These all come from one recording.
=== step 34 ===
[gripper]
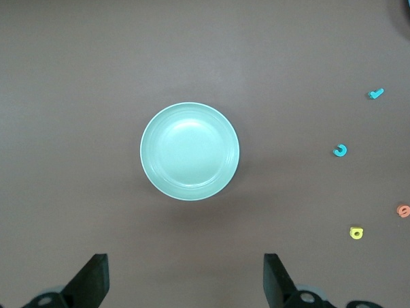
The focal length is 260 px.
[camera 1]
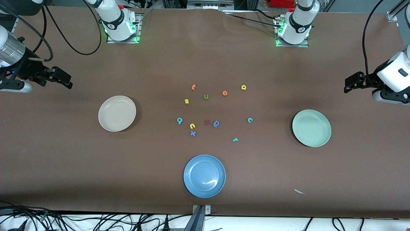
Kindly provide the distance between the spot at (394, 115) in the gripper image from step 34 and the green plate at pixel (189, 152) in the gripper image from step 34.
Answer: 42.8 cm
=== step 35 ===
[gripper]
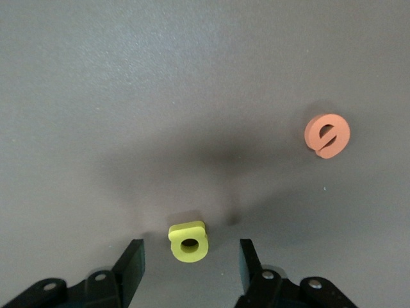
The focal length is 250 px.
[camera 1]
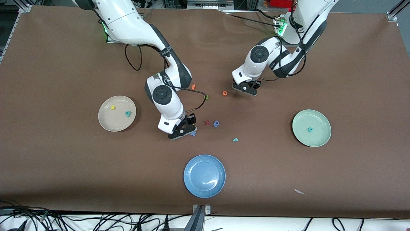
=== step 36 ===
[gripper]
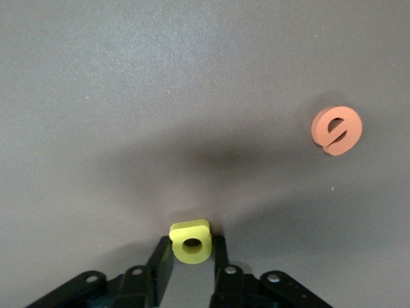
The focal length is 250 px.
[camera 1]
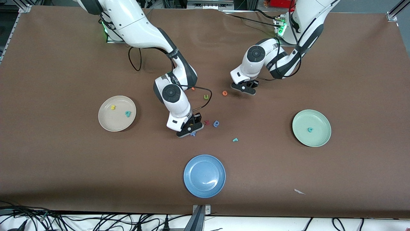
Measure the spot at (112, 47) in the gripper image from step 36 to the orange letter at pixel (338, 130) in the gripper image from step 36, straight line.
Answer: 13.1 cm
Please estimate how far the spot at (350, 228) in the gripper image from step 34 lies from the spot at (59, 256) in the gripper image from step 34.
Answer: 65.0 cm
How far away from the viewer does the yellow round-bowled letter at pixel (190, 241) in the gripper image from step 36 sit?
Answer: 15.7 cm
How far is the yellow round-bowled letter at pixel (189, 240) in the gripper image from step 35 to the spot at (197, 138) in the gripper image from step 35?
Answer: 6.9 cm
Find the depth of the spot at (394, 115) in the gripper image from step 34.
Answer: 54.1 cm
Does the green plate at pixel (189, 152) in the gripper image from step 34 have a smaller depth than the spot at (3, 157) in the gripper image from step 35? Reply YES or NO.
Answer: NO
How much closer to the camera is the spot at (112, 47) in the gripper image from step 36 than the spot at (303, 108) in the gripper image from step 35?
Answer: 2.2 cm
